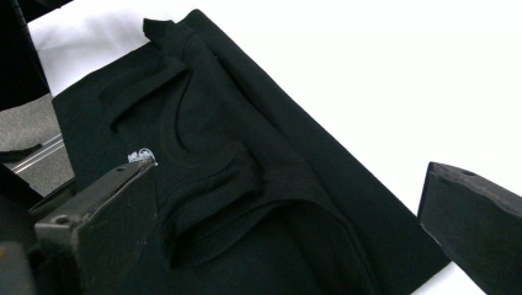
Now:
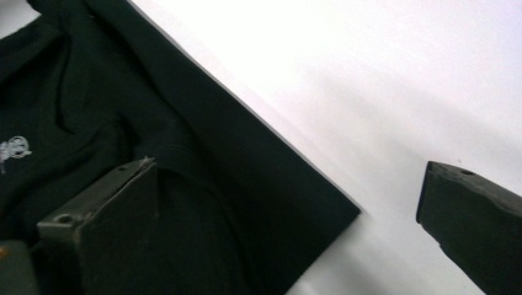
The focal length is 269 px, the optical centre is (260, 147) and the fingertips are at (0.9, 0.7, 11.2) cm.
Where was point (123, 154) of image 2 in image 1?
[258, 180]
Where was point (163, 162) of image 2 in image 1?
[298, 193]
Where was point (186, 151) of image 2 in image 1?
[315, 186]
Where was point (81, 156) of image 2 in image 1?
[224, 178]
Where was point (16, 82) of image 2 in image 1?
[143, 102]
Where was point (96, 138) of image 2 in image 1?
[232, 163]
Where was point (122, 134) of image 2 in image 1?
[254, 163]
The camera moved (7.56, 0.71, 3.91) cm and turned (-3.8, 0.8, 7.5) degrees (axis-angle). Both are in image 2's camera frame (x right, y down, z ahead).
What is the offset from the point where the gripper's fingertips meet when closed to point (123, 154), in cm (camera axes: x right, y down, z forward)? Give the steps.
Same point in image 1: (258, 180)
Lens distortion: small
Without the rotation = (258, 180) rotated by (3.8, -0.8, -7.5) degrees = (257, 162)
Disparity in x = 257 - 123 = 134 px
Pixels from centre = 257 - 260 = -3 px
Depth = (focal length * move right - pixels from centre * move ahead) / disparity = (269 * 7.56 - (-3) * 3.91) / 134 = (2033.64 - (-11.73)) / 134 = 2045.37 / 134 = 15.3 cm
Right of the camera = (x - centre x) * depth / focal length = (123 - 260) * 15.3 / 269 = -7.8 cm
Down from the camera = (y - centre y) * depth / focal length = (154 - 147) * 15.3 / 269 = 0.4 cm
From the fingertips = (right, down, depth) - fingertips = (-7.8, 0.4, 15.3) - (0.9, 0.7, 11.2) = (-8.7, -0.3, 4.1) cm
Would closing now pinch that exact spot? no
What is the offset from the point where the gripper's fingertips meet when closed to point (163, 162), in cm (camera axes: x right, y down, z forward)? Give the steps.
Same point in image 1: (298, 193)
Lens distortion: small
Without the rotation = (298, 193) rotated by (3.8, -0.8, -7.5) degrees = (298, 170)
Disparity in x = 298 - 163 = 135 px
Pixels from centre = 298 - 260 = 38 px
Depth = (focal length * move right - pixels from centre * move ahead) / disparity = (269 * 7.56 - 38 * 3.91) / 135 = (2033.64 - 148.58) / 135 = 1885.06 / 135 = 14.0 cm
Right of the camera = (x - centre x) * depth / focal length = (163 - 260) * 14.0 / 269 = -5.0 cm
Down from the camera = (y - centre y) * depth / focal length = (162 - 147) * 14.0 / 269 = 0.8 cm
From the fingertips = (right, down, depth) - fingertips = (-5.0, 0.8, 14.0) - (0.9, 0.7, 11.2) = (-5.9, 0.1, 2.8) cm
Would closing now pinch that exact spot? no
